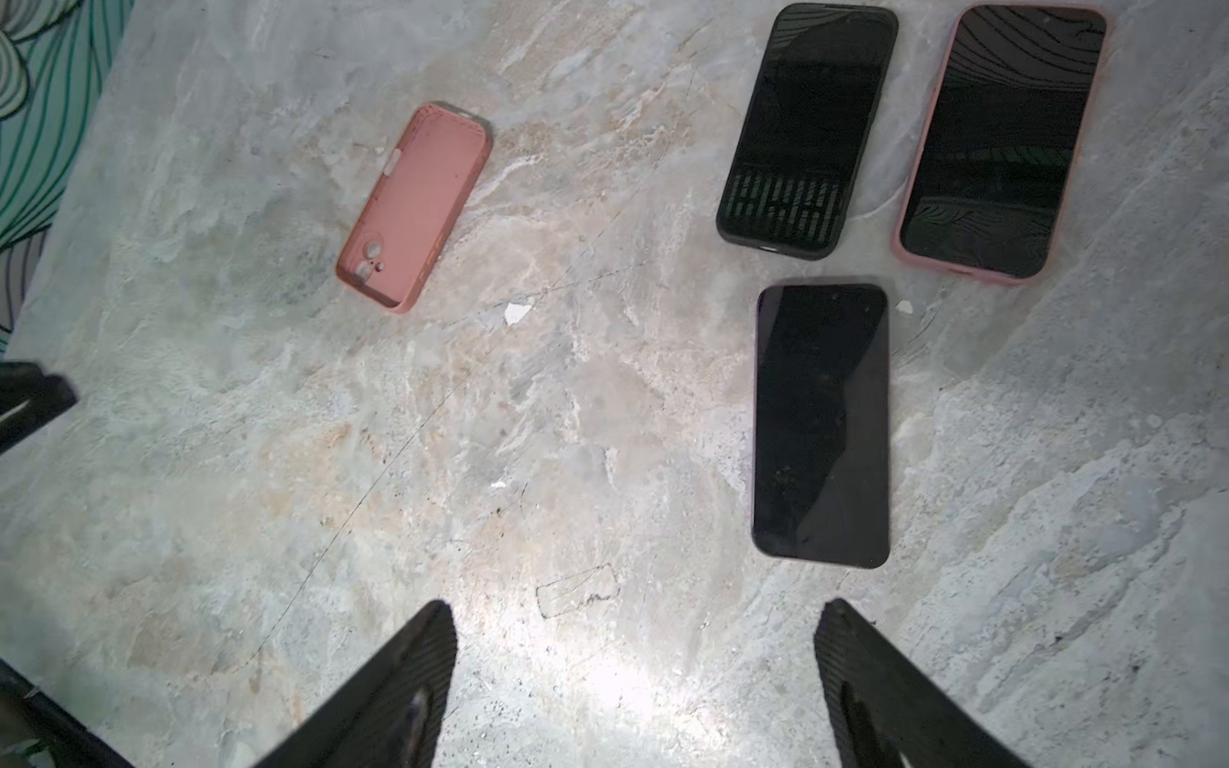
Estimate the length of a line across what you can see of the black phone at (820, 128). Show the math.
True span: about 7.4 cm
Edges: (748, 108), (866, 142)
Span in pixels = sqrt((866 - 748)^2 + (142 - 108)^2) = 123 px
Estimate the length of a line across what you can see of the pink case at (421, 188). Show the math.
True span: about 15.3 cm
Edges: (367, 297), (459, 114)
Span in pixels = sqrt((459 - 367)^2 + (297 - 114)^2) = 205 px
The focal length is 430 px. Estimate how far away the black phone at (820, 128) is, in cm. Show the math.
Depth = focal length * true span / span in pixels = 430 * 7.4 / 123 = 25.9 cm
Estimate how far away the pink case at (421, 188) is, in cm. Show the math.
Depth = focal length * true span / span in pixels = 430 * 15.3 / 205 = 32.1 cm
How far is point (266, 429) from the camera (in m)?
0.348
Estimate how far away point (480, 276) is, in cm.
31.9
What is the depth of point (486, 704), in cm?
27.5
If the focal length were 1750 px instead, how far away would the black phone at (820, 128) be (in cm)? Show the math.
Depth = focal length * true span / span in pixels = 1750 * 7.4 / 123 = 105.3 cm
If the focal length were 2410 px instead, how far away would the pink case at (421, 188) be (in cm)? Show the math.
Depth = focal length * true span / span in pixels = 2410 * 15.3 / 205 = 179.9 cm
